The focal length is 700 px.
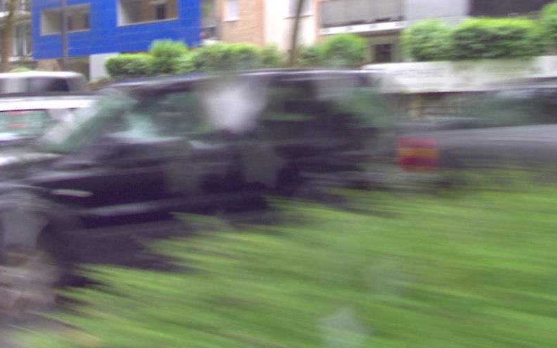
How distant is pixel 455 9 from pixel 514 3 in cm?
427

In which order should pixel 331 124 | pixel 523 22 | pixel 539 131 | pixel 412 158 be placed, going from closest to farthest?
pixel 331 124, pixel 412 158, pixel 539 131, pixel 523 22

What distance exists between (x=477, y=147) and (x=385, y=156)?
95.0 inches

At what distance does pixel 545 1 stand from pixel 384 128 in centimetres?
1730

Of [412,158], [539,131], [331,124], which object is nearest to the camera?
[331,124]

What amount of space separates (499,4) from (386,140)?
17.8 m

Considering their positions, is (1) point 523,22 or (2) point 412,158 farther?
(1) point 523,22

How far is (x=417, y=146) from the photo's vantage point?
5.75m

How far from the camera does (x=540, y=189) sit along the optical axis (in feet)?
25.2

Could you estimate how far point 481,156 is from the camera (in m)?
7.78

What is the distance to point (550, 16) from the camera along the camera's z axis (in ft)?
69.0

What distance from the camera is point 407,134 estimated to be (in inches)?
226

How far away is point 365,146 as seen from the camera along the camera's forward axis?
222 inches

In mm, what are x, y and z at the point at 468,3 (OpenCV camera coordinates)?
(5810, -5145, 22200)

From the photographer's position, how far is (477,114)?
25.8 feet

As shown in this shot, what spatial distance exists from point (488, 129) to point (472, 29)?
49.2 feet

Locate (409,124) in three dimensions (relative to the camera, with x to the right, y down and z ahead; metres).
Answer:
(1.00, -0.39, 5.63)

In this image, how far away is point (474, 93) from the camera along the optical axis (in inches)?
312

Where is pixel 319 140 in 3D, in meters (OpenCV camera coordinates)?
(0.30, -0.25, 5.38)

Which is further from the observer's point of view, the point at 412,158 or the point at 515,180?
the point at 515,180

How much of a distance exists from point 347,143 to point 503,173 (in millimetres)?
3848

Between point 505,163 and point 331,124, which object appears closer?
point 331,124

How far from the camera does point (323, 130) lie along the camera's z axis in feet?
17.6
